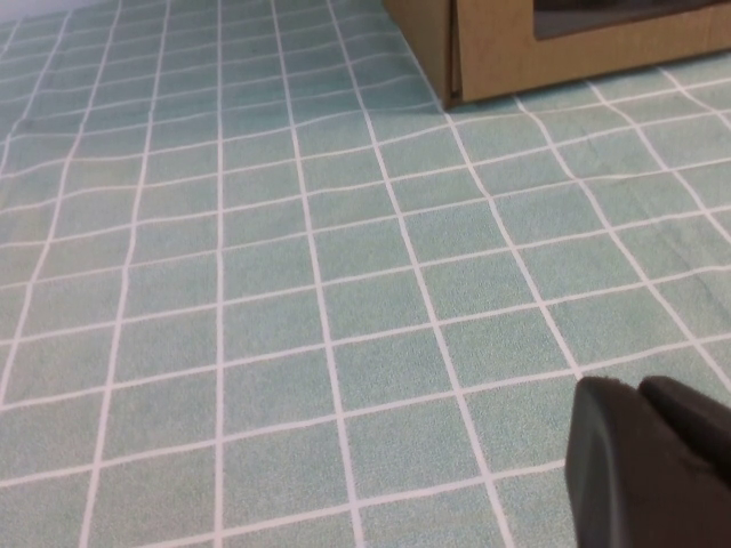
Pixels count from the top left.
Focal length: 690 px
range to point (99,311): 0.333 meters
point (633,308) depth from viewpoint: 0.295 meters
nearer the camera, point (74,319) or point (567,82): point (74,319)
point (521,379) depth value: 0.274 meters
